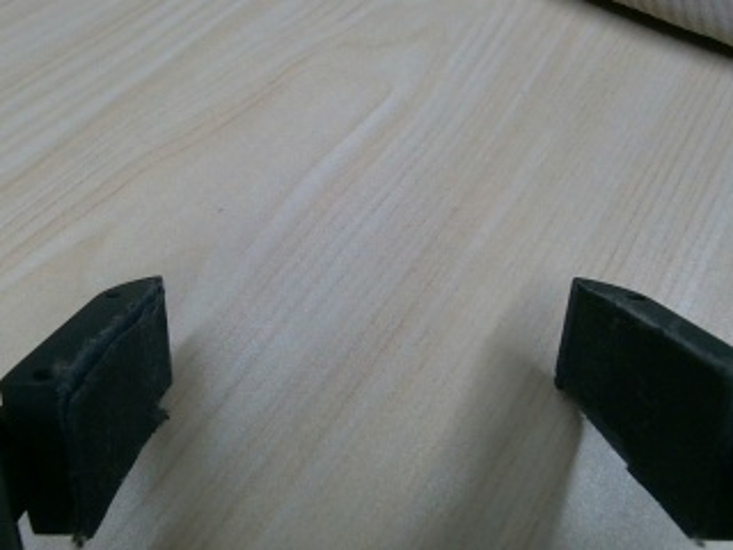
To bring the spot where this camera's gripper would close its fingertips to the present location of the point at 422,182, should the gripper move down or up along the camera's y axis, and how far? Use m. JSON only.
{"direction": "up", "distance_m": 0.032}

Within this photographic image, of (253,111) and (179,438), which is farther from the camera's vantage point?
(253,111)

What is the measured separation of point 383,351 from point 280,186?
0.050 m

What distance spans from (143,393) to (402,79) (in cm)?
11.5

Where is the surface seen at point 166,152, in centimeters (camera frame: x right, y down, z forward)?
(-5.4, -3.3, 12.8)

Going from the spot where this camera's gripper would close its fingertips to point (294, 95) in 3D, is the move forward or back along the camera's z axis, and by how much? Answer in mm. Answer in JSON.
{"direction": "forward", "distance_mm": 28}

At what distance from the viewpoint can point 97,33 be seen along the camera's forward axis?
14.9 cm

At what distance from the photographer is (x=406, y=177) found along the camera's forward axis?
0.432 ft

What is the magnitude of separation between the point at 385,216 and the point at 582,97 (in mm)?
74

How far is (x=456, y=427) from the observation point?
10.2 cm

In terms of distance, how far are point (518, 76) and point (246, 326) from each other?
0.110m

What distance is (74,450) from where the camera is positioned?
5.8cm

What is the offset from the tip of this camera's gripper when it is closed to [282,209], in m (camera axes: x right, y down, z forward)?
(-0.020, -0.024, 0.009)

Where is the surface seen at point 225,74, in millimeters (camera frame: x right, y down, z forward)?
(-42, -60, 144)

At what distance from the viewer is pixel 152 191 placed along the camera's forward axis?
122 mm

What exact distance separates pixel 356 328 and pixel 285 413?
0.078 ft

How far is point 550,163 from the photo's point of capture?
13.8 centimetres

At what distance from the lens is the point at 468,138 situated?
14.0 centimetres

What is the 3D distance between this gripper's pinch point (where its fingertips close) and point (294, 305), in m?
0.016

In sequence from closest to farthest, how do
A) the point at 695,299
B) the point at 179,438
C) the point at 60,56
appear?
the point at 179,438 < the point at 695,299 < the point at 60,56

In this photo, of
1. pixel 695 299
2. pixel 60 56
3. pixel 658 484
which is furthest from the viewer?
pixel 60 56

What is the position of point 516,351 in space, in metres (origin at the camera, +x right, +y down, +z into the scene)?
(0.032, 0.017, 0.111)

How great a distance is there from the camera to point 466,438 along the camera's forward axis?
102mm

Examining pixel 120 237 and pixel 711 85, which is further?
pixel 711 85

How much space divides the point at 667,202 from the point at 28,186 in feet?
0.539

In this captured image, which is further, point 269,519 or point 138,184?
point 138,184

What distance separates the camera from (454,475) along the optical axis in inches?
3.86
